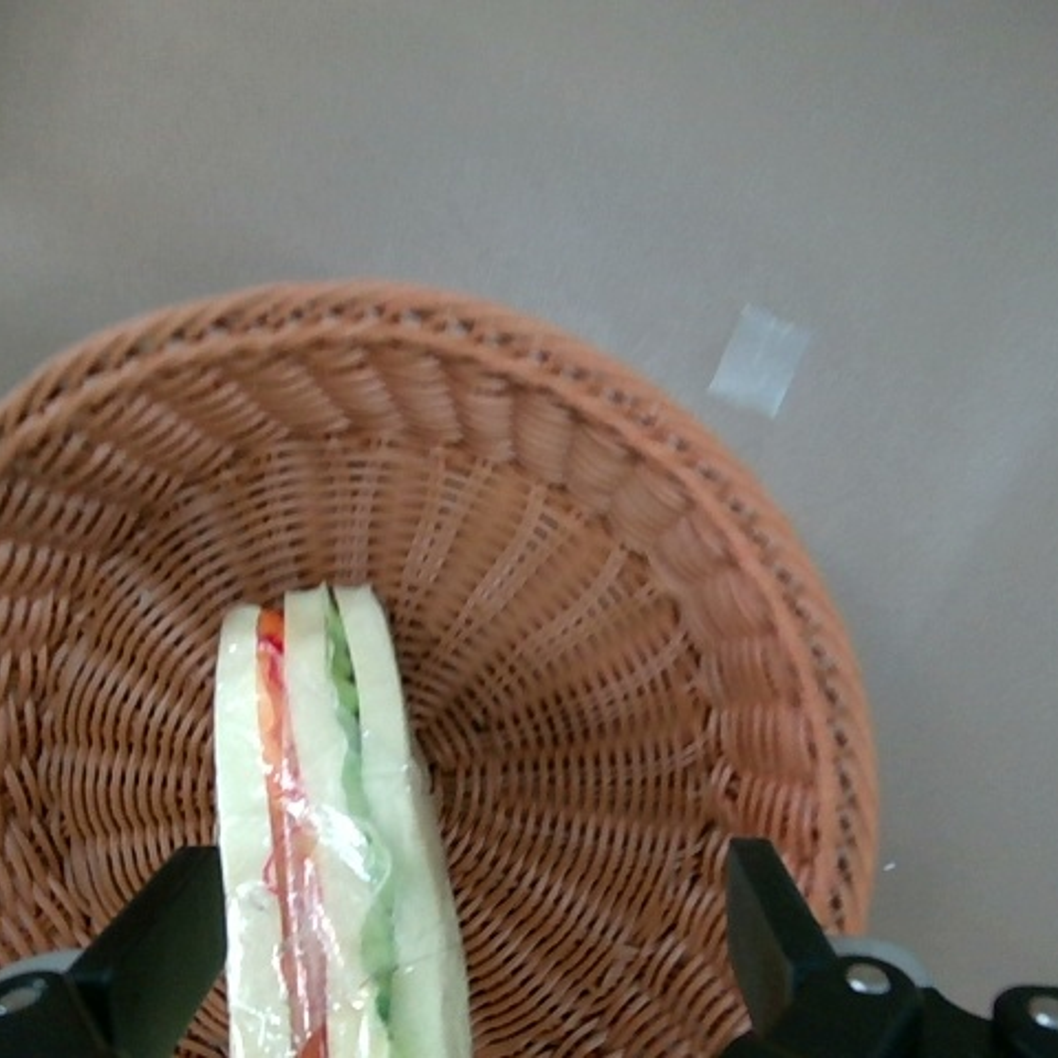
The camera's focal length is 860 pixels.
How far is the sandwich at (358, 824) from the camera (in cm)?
21.1
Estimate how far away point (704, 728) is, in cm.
27.8
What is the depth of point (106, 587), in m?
0.278
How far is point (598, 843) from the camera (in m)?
0.278
